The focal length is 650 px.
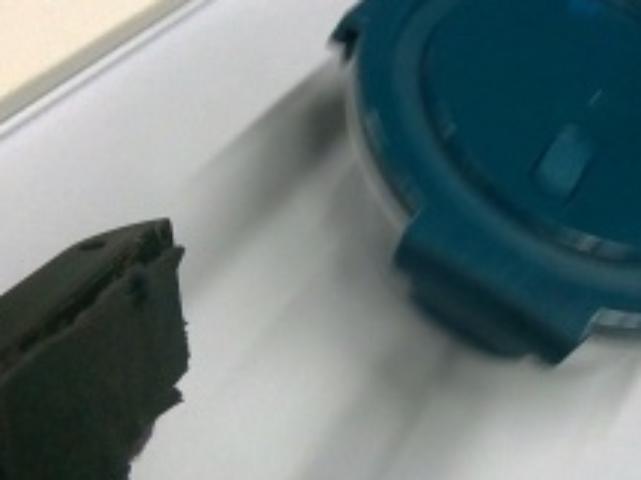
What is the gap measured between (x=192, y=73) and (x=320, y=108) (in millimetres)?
50

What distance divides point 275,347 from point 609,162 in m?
0.11

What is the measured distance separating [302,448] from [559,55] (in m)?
0.14

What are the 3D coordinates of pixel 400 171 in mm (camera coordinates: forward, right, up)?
(161, 21, 17)

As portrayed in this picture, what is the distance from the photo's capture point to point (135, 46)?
25.5 cm

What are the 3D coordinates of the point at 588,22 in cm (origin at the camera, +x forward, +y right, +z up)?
(20.1, 8.9, 7.3)

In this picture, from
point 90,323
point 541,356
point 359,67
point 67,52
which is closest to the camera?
point 90,323

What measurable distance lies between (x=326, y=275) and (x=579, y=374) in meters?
0.09

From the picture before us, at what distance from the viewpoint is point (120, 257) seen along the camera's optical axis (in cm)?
8.3

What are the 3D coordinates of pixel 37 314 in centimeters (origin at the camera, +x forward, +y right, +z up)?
(7.2, -2.8, -0.8)

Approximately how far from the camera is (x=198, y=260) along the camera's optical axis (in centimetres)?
21.5

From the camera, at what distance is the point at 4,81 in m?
0.23

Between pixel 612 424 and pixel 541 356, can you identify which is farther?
pixel 612 424

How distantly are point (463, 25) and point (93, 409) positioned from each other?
0.515ft

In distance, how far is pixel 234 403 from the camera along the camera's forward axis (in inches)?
7.57

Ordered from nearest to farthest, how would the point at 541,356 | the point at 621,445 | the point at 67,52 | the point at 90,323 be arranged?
the point at 90,323, the point at 541,356, the point at 621,445, the point at 67,52

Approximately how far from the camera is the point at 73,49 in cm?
23.8

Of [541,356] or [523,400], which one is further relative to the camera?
[523,400]

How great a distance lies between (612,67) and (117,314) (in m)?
0.17

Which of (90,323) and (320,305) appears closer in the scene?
(90,323)

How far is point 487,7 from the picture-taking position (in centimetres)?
19.6

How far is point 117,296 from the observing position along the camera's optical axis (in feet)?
0.26

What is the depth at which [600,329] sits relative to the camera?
147 mm
